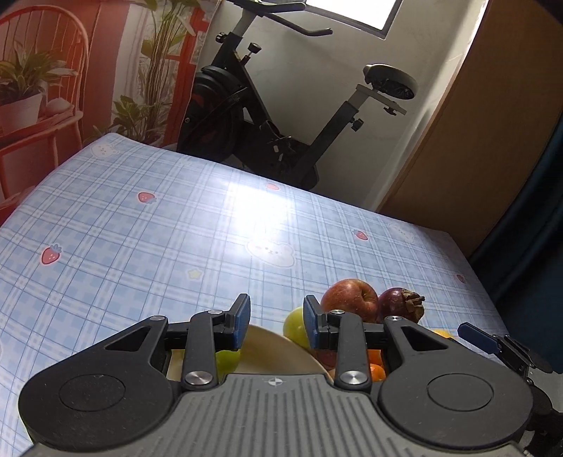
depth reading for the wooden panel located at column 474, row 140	0.459m.
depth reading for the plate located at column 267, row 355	0.204m.
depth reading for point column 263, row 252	0.313m.
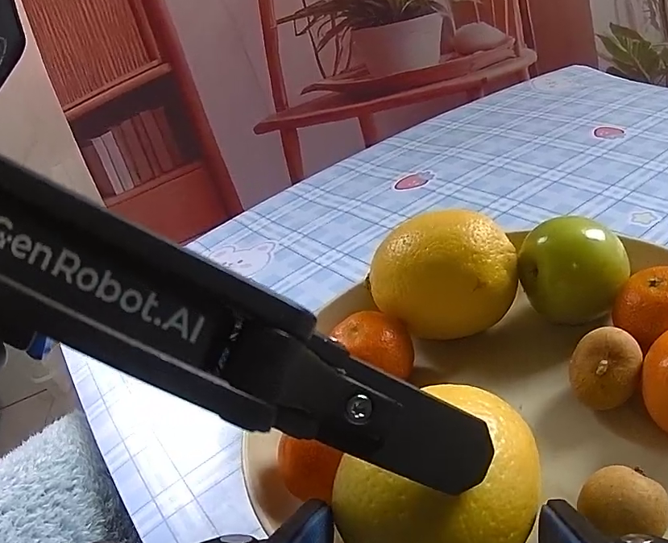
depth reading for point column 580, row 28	0.895m.
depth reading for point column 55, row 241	0.079m.
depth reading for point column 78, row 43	0.816m.
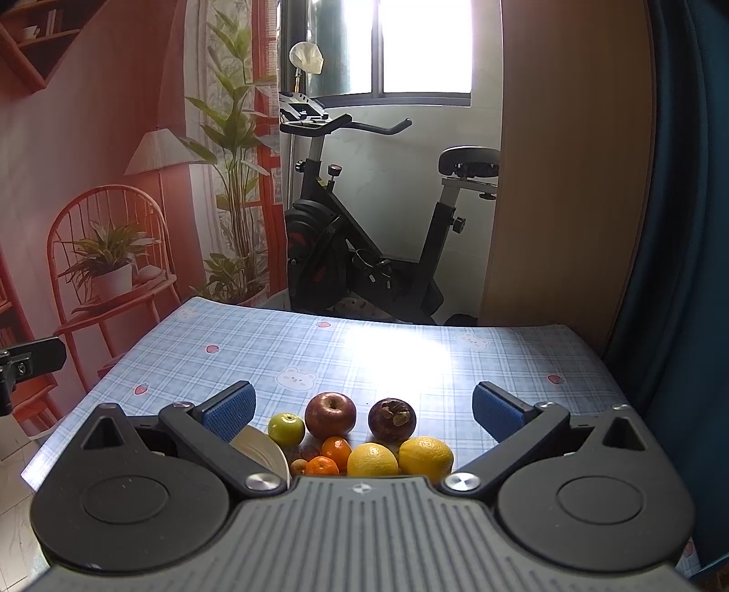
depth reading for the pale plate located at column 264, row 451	0.360m.
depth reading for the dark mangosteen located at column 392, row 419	0.373m.
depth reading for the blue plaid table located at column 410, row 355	0.547m.
